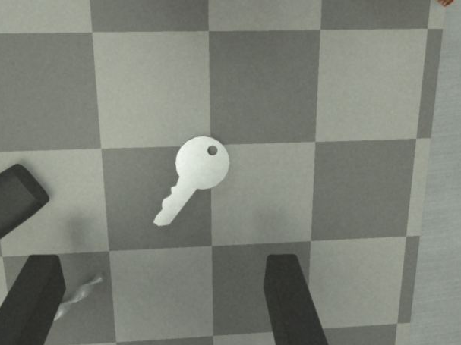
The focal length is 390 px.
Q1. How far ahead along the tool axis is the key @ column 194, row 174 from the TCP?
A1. About 3.5 cm.

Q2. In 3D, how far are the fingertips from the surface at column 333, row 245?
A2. About 7.9 cm.

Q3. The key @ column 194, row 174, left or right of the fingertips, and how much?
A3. 1.0 cm right.

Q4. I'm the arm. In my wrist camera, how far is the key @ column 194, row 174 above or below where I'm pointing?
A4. 1.8 cm up.

